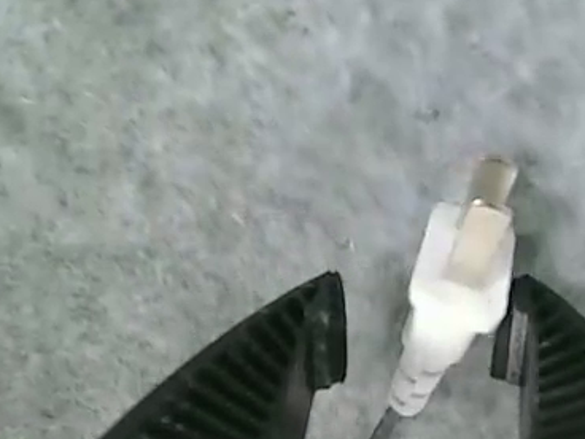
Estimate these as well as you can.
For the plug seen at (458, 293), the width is 0.015 m.
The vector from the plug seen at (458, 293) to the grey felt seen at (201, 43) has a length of 0.059 m.
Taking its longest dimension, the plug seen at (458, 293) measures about 0.036 m.
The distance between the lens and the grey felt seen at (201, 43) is 0.119 m.
